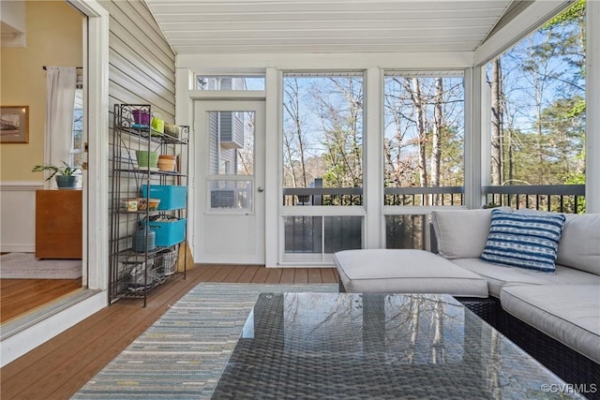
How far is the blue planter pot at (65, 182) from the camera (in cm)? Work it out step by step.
Edge pixels: (55, 181), (77, 182)
Actual size ≈ 25.6 cm
Size in the image = √((77 - 55)² + (182 - 181)²) = 22 px
Focal length ≈ 320 px
Depth = focal length × actual size / size in the image = 320 × 25.6 / 22 = 372.4 cm
